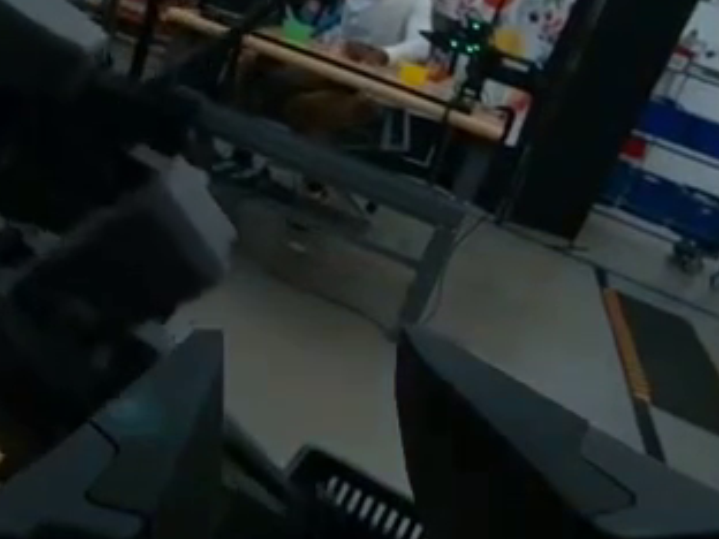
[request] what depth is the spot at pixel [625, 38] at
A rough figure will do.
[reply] about 4.3 metres
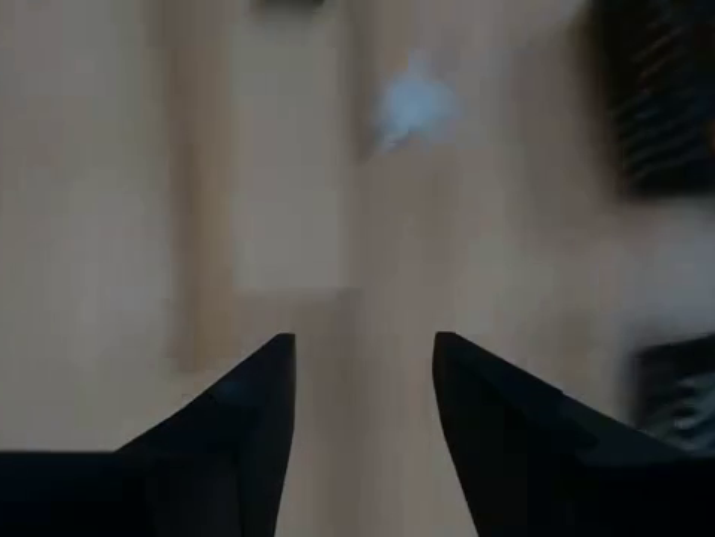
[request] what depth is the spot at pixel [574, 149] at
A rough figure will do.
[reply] about 0.2 metres
